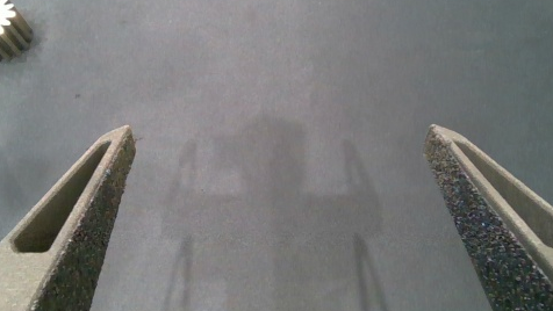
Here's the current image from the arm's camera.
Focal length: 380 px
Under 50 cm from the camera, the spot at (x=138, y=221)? yes
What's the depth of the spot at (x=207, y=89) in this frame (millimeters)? 262 mm
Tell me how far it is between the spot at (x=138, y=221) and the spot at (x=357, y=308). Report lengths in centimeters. 13.7 cm
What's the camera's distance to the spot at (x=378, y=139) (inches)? 10.1 in
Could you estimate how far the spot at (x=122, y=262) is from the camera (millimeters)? 215 mm
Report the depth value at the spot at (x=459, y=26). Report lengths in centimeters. 29.7 cm
